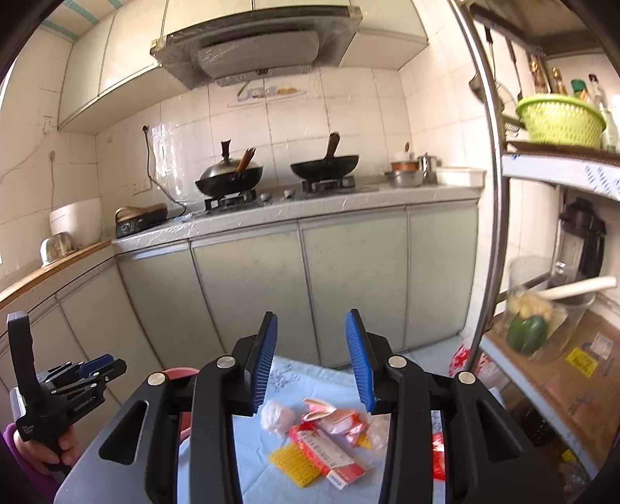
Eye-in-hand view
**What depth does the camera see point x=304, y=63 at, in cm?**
Roughly 103.5 centimeters from the viewpoint.

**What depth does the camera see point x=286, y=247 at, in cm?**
Roughly 81.7 centimeters from the viewpoint.

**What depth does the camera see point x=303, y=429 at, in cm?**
Roughly 31.1 centimeters from the viewpoint.

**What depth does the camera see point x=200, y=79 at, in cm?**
Roughly 104.0 centimeters from the viewpoint.

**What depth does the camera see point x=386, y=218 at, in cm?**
Roughly 82.0 centimeters from the viewpoint.

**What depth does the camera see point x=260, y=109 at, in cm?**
Roughly 115.2 centimeters from the viewpoint.

